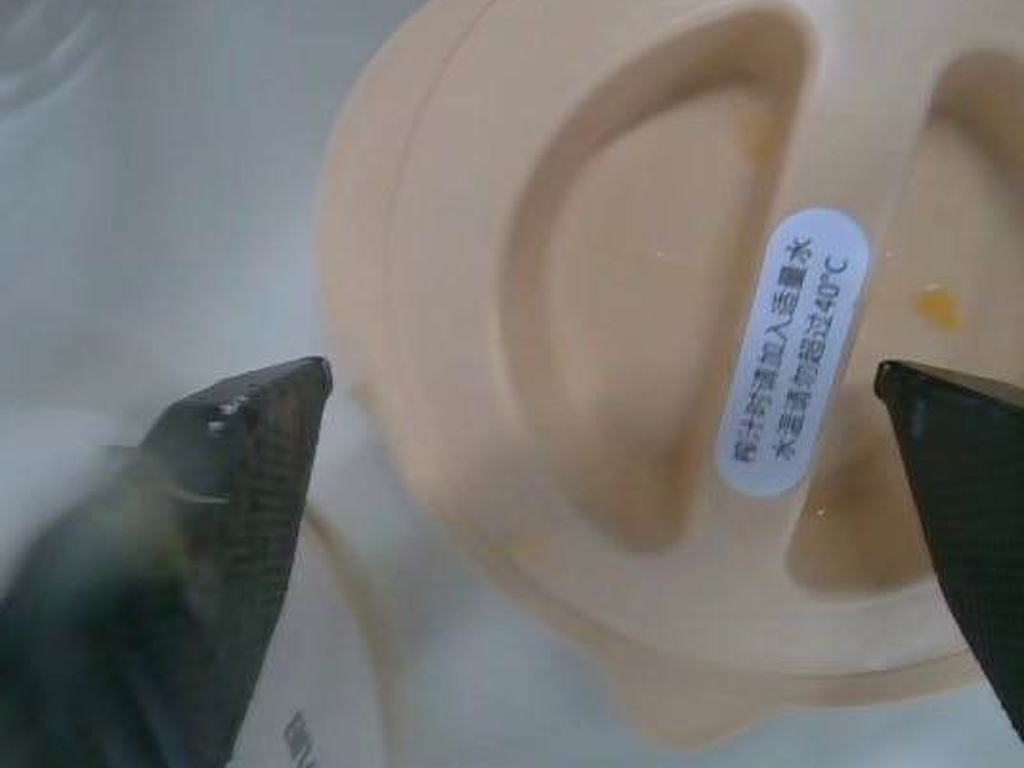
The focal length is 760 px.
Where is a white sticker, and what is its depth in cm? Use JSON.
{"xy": [816, 256], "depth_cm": 9.5}
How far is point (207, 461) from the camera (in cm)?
6.6
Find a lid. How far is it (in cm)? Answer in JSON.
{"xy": [740, 136], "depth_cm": 10.3}
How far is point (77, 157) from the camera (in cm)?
12.8
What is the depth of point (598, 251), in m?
0.111
